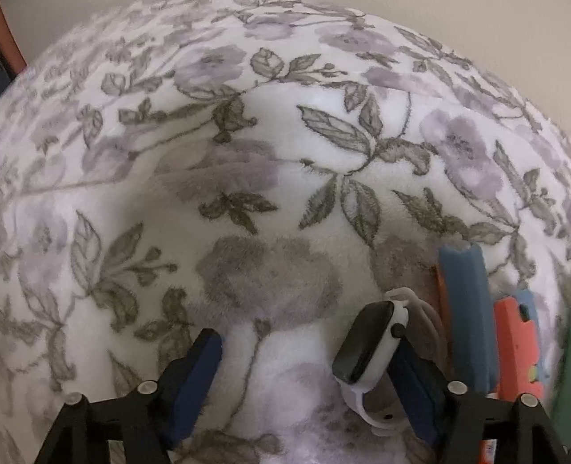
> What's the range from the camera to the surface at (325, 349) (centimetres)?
It's about 11.5 centimetres away.
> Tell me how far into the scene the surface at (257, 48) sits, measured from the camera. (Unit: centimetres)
About 20.1 centimetres from the camera.
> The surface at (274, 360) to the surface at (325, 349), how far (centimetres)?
They're about 2.4 centimetres apart.
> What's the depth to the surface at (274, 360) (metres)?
About 0.113 metres.
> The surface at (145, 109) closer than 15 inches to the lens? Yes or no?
yes
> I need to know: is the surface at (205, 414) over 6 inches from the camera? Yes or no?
no
